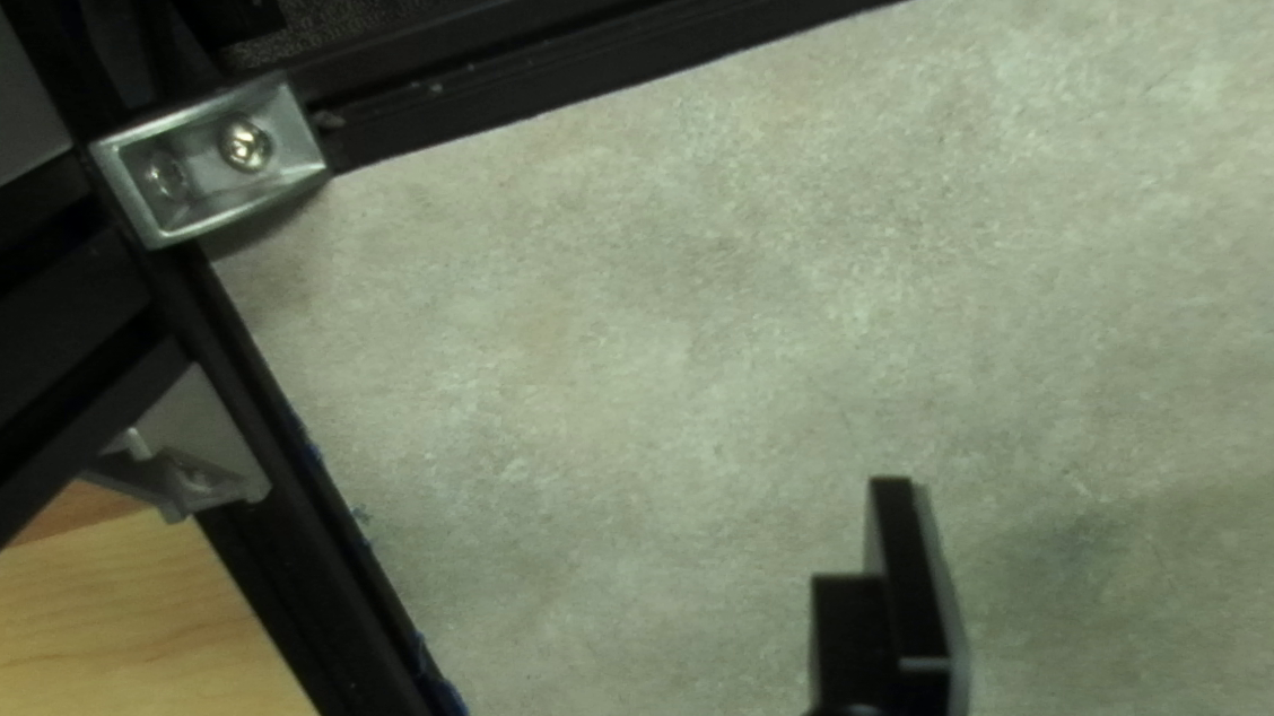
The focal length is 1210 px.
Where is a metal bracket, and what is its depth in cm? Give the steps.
Position in the image: (216, 160)
Endpoints: (119, 198), (308, 126)
Span in the image = √((308 − 119)² + (198 − 126)²) = 202 px
True span ≈ 3.4 cm
Depth = focal length × true span / span in the image = 1210 × 3.4 / 202 = 20.4 cm
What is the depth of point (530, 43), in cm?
21.6
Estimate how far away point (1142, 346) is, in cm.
24.4
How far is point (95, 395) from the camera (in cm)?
19.2
